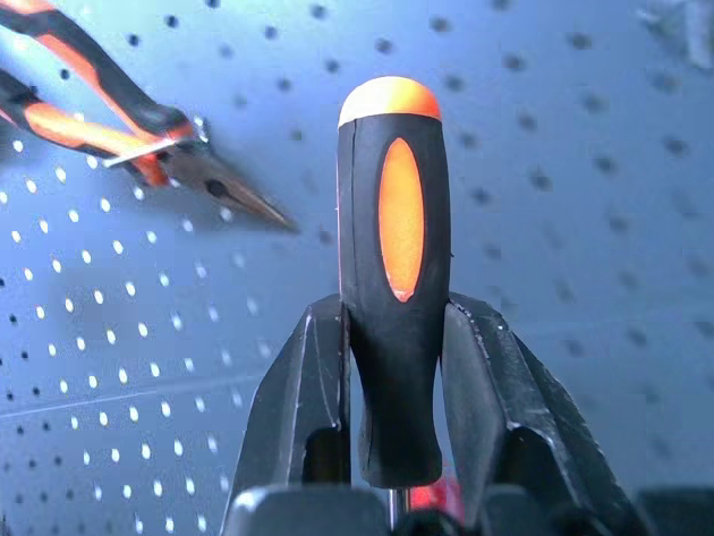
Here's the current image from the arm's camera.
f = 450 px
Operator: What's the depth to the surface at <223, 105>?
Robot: 20.3 cm
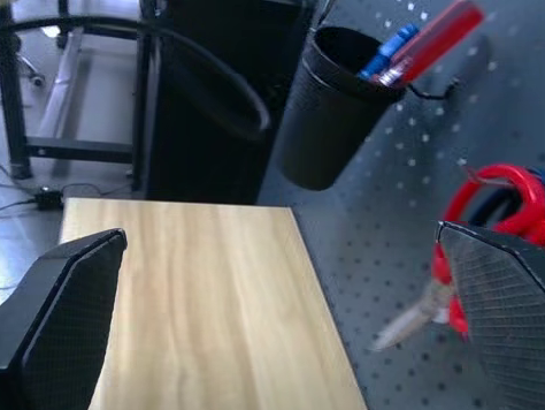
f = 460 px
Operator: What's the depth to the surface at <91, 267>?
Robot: 8.2 cm
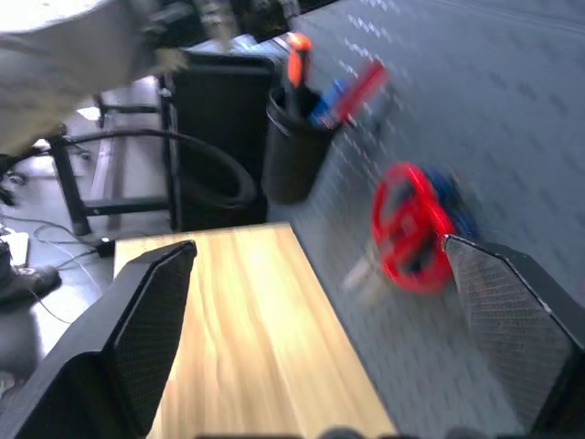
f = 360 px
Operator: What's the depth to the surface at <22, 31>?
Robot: 15.8 cm
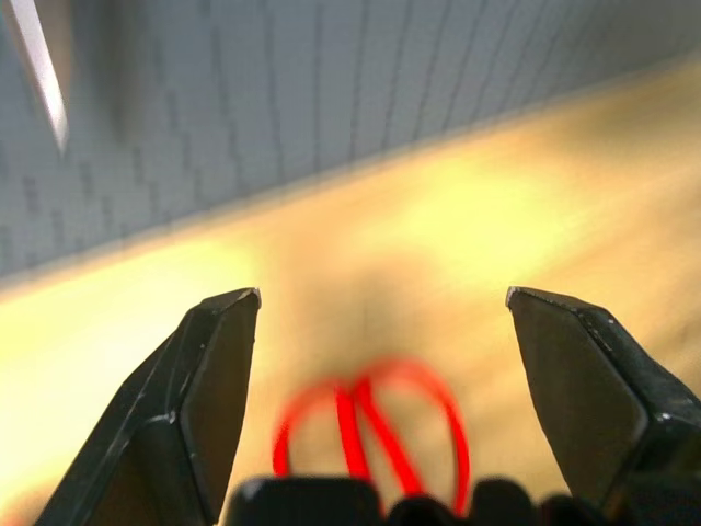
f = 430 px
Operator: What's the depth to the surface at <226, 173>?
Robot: 24.6 cm
